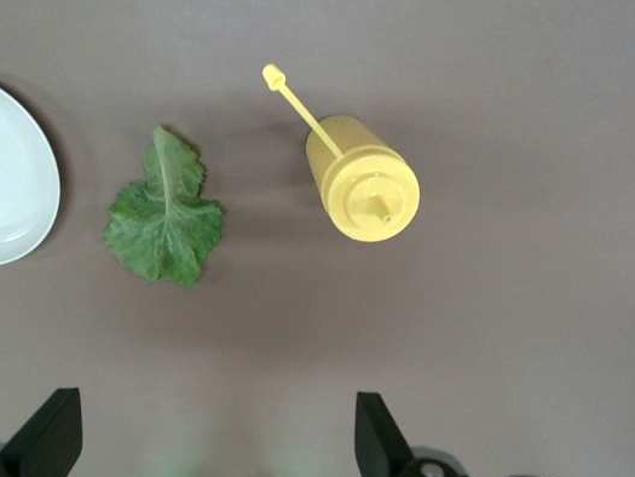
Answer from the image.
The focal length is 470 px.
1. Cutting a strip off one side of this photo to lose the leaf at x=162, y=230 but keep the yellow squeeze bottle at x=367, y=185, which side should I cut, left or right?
Left.
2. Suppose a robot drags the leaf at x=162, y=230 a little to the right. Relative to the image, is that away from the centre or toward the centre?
Toward the centre.
